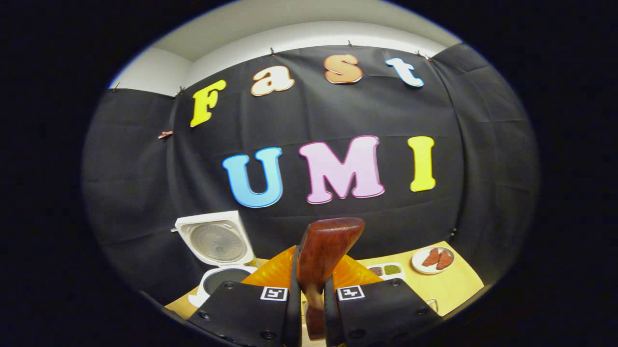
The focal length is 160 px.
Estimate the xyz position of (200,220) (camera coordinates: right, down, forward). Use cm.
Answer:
(-32.1, 14.5, 35.9)

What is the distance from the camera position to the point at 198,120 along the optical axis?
0.685 meters

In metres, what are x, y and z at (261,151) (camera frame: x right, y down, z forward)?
(-0.226, -0.139, 0.696)

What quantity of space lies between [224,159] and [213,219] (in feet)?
1.484

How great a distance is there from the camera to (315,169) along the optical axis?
2.263 ft

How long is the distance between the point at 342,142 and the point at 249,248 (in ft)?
1.976

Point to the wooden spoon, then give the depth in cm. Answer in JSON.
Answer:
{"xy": [324, 250], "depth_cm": 6.7}

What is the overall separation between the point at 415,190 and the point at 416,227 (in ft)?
0.793

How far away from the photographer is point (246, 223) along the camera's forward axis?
29.17 inches

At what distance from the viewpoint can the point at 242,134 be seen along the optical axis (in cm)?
69.9

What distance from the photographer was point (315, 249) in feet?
0.222

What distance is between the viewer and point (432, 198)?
64.1 cm

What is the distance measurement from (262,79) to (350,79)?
18.47 inches

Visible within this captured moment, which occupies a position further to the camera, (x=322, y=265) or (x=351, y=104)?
(x=351, y=104)

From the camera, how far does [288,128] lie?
0.685 m

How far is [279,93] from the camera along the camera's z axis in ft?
2.195

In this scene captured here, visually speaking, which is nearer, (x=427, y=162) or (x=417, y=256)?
(x=417, y=256)
